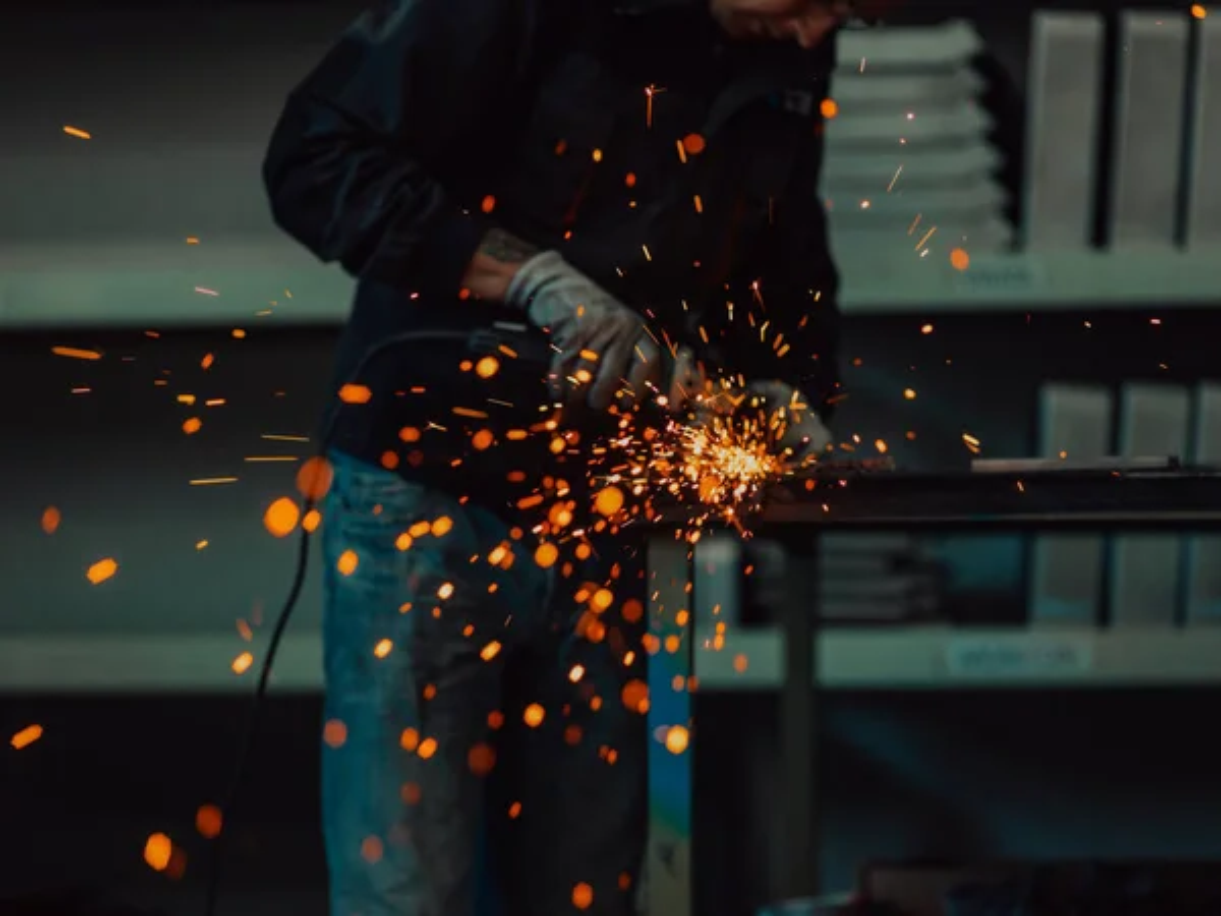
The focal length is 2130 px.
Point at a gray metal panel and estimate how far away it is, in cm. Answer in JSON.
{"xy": [1071, 552], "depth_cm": 262.2}
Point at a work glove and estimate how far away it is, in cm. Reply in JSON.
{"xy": [585, 332], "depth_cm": 219.0}
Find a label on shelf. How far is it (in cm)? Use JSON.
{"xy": [1018, 658], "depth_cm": 255.0}
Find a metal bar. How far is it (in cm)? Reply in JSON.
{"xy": [798, 721], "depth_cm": 248.6}
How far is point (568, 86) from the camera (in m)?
2.278
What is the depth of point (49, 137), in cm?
296.5
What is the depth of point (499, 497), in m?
2.284
